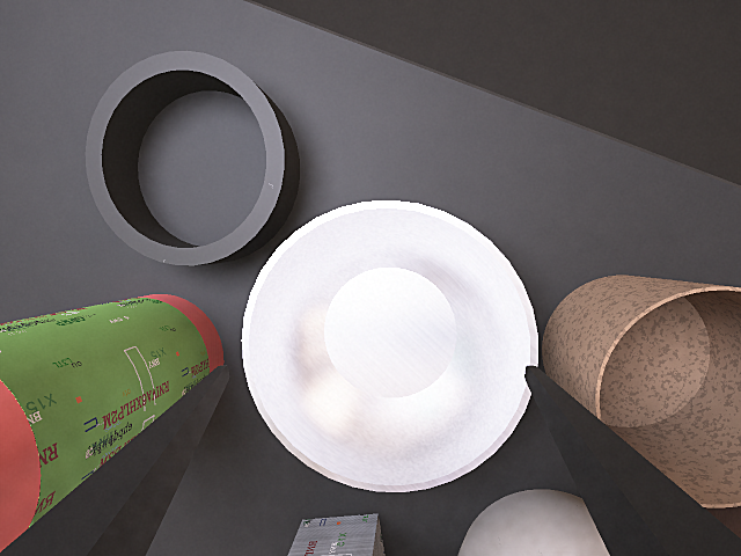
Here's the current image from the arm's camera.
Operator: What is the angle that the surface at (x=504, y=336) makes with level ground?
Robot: 57°.
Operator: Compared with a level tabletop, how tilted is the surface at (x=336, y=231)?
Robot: 62°.
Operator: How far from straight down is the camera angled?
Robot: 8°.
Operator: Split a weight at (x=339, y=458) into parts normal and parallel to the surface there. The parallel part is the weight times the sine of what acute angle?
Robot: 64°.
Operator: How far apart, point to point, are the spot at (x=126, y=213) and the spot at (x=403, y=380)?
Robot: 150 millimeters.
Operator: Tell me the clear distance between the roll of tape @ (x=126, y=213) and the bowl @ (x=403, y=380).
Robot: 17 millimeters.
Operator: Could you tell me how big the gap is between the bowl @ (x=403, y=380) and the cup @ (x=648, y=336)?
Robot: 11 millimeters.
